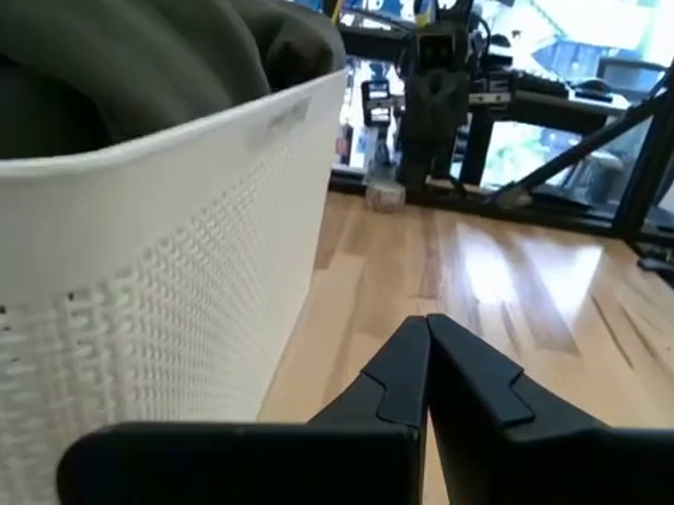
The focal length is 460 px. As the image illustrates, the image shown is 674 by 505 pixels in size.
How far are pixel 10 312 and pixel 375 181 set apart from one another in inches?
27.08

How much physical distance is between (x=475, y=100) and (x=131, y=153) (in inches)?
20.67

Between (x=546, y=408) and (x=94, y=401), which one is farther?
(x=94, y=401)

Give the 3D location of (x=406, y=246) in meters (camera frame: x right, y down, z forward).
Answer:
(0.096, -0.009, 0.618)

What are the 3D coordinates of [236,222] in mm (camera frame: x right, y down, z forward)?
(-37, -11, 173)

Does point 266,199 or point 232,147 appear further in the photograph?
point 266,199

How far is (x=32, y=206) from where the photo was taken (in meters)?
0.081

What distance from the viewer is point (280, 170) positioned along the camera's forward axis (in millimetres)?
220

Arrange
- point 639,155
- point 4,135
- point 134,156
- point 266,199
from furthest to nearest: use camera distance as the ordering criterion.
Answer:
1. point 639,155
2. point 266,199
3. point 4,135
4. point 134,156

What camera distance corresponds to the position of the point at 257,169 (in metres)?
0.182

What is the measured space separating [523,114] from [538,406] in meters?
1.043

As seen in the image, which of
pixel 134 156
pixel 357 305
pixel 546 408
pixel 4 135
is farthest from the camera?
pixel 357 305

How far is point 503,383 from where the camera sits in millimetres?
67

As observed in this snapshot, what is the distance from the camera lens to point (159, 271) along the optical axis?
119 millimetres

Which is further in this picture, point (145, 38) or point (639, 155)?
point (639, 155)

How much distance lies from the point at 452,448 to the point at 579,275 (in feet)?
1.977

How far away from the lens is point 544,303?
1.684ft

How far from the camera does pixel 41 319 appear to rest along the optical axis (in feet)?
0.302

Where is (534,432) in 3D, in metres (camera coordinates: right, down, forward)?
(0.024, 0.022, 0.053)

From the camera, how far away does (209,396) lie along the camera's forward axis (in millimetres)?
187

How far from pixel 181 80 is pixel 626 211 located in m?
0.783

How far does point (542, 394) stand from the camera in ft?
0.202

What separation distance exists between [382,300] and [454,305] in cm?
8.1
